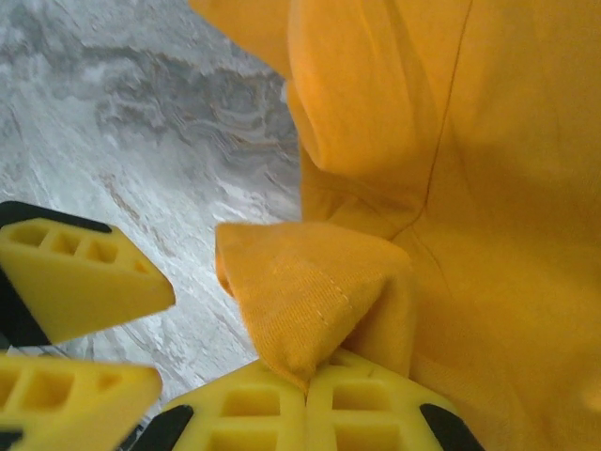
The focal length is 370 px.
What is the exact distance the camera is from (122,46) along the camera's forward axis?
0.300m

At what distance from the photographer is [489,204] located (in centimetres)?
15.0

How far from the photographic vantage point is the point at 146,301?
143 millimetres

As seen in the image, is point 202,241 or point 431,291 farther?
point 202,241

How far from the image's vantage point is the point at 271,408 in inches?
2.83

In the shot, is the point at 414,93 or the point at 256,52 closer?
the point at 414,93

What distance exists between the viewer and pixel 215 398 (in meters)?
0.067

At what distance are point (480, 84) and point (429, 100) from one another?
19 millimetres

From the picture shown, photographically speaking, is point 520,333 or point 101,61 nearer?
point 520,333

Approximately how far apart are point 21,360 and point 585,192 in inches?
7.36

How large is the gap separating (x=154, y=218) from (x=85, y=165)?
117 mm

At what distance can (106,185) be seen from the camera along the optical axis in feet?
1.105

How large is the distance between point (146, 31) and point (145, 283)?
232 millimetres

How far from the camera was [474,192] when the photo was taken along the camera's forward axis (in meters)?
0.153

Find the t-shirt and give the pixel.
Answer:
[470,188]

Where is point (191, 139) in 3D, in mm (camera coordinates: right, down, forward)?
(-80, -63, 266)

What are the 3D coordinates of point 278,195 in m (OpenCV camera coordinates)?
(-0.014, -0.018, 0.226)

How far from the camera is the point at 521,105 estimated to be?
13.4 cm
